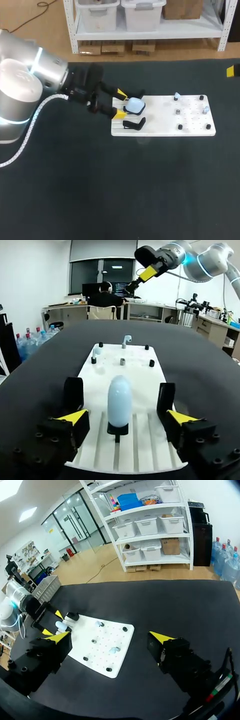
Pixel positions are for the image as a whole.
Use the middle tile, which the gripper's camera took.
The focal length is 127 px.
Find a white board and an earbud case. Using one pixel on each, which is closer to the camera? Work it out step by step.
White board: at (138, 367), depth ~ 25.5 cm
Earbud case: at (119, 400), depth ~ 11.1 cm
Comparison: 11.1 < 25.5
Closer to the camera: earbud case
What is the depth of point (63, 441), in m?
0.060
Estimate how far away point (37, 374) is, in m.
0.217
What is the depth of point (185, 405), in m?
0.180
